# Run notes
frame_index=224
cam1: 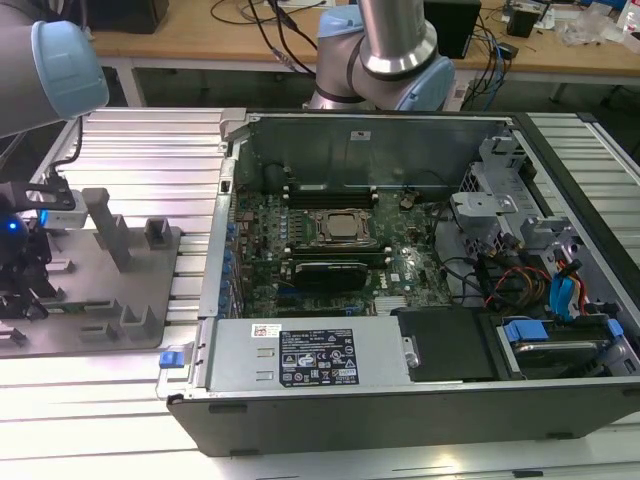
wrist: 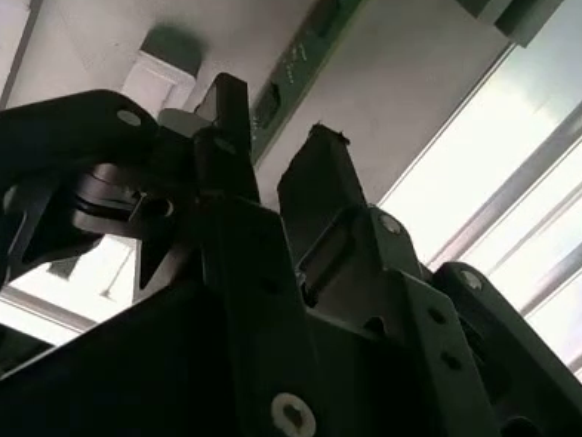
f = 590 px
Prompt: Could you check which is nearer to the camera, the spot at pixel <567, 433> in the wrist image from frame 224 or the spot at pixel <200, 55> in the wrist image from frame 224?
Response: The spot at pixel <567, 433> in the wrist image from frame 224.

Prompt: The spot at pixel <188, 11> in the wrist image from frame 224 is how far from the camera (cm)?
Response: 15.6 cm.

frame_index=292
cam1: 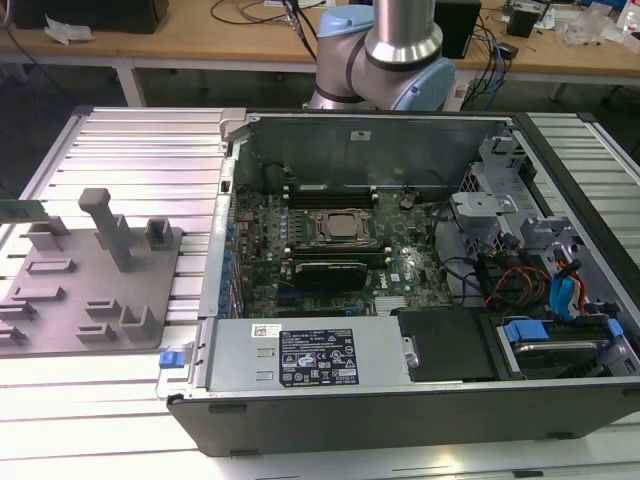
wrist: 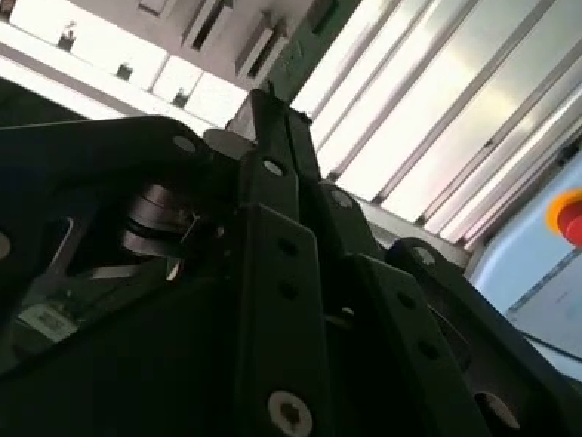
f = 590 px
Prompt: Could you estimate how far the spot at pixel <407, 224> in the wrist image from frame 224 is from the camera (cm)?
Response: 21.0 cm.

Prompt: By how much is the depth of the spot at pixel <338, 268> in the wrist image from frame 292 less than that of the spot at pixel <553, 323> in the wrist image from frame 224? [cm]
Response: 13.0 cm.

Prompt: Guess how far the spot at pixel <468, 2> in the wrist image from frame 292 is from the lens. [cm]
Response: 34.8 cm.

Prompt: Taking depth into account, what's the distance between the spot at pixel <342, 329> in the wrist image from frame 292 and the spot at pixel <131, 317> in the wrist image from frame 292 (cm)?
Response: 3.7 cm.

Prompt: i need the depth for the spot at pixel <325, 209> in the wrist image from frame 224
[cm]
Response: 13.4 cm.

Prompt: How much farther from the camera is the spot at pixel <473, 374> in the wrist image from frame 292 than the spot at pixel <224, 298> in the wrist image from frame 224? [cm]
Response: 3.3 cm.

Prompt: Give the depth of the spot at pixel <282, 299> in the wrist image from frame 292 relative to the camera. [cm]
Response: 8.5 cm.

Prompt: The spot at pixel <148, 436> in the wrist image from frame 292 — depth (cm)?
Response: 6.5 cm.

